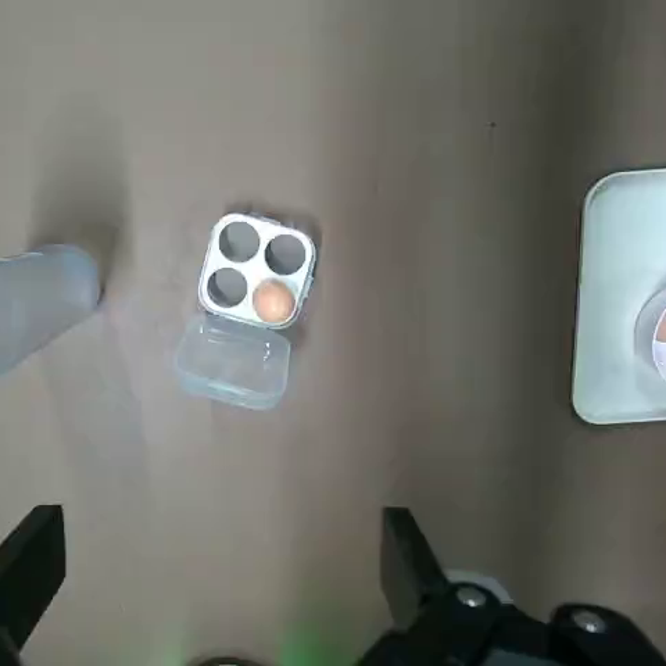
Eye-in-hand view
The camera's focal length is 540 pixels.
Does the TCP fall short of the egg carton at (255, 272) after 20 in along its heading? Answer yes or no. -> No.
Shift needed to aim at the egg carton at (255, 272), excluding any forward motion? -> 0.1 in right, 2.7 in up.
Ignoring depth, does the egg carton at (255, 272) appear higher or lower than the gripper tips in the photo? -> Higher.
